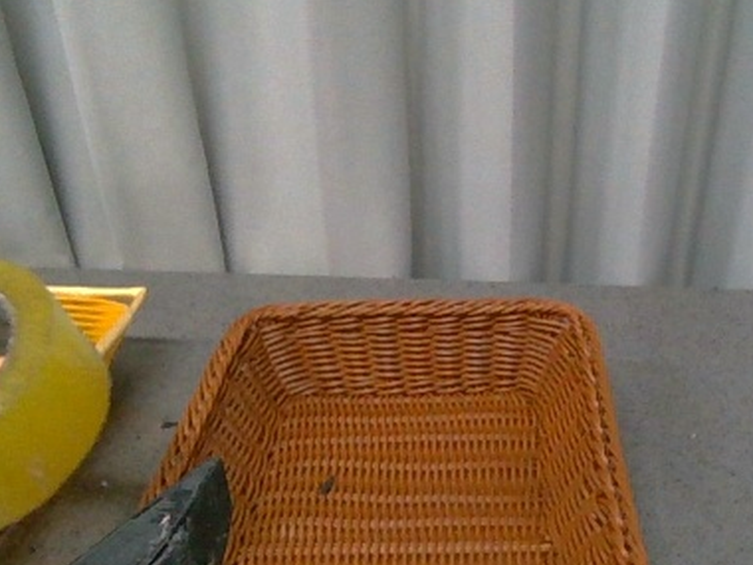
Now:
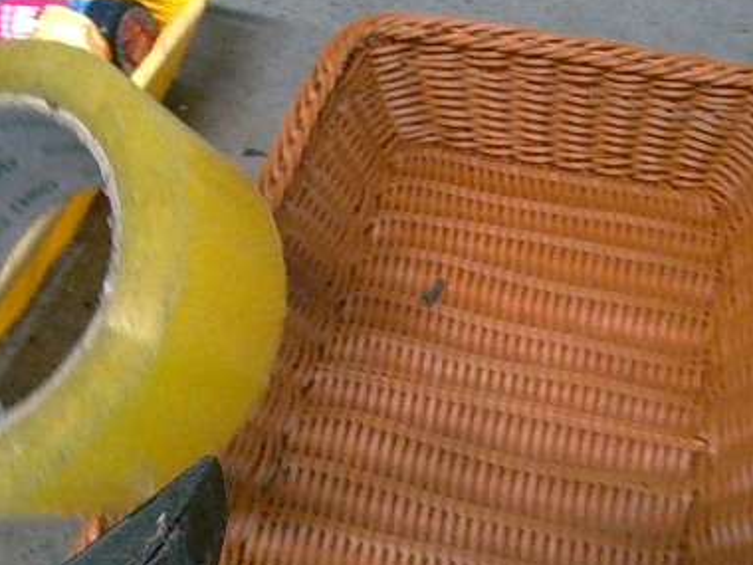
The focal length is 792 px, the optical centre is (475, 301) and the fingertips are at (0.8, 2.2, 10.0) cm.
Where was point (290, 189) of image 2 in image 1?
[210, 416]
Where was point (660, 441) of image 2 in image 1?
[517, 549]
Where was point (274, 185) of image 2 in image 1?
[193, 427]
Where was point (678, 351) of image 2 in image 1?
[519, 491]
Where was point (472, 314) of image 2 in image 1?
[359, 494]
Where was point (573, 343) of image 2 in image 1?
[439, 500]
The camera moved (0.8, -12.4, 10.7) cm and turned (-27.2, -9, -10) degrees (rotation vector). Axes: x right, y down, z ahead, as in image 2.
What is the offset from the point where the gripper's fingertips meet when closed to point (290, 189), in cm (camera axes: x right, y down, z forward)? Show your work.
Match in image 1: (210, 416)
Lens distortion: small
With the camera's turn undone = (210, 416) rotated by (27.2, 9, 10) degrees = (351, -6)
Shift in y = -6 − 189 = -195 px
Pixels from centre = -6 − 301 = -307 px
Depth = (focal length × move down − pixels from centre × move ahead) / shift = (792 × (-12.4) − (-307) × 10.7) / (-195) = (-9820.8 − (-3284.9)) / (-195) = -6535.9 / (-195) = 33.5 cm
Right of the camera = (x − centre x) × depth / focal length = (290 − 475) × 33.5 / 792 = -7.8 cm
Down from the camera = (y − centre y) × depth / focal length = (189 − 301) × 33.5 / 792 = -4.7 cm
Offset = (right, down, depth) − fingertips = (-7.8, -4.7, 33.5) − (0.8, 2.2, 10.0) = (-8.6, -6.9, 23.5) cm
Between the fingers? no
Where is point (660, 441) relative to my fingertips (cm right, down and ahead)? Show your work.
Match in image 1: (517, 549)
Lens distortion: small
With the camera's turn undone = (517, 549) rotated by (27.2, 9, 10) degrees = (632, 181)
Shift in y = 181 − 441 = -260 px
Pixels from centre = 181 − 301 = -120 px
Depth = (focal length × move down − pixels from centre × move ahead) / shift = (792 × (-12.4) − (-120) × 10.7) / (-260) = (-9820.8 − (-1284)) / (-260) = -8536.8 / (-260) = 32.8 cm
Right of the camera = (x − centre x) × depth / focal length = (660 − 475) × 32.8 / 792 = 7.7 cm
Down from the camera = (y − centre y) × depth / focal length = (441 − 301) × 32.8 / 792 = 5.8 cm
Offset = (right, down, depth) − fingertips = (7.7, 5.8, 32.8) − (0.8, 2.2, 10.0) = (6.9, 3.6, 22.8) cm
Between the fingers? no
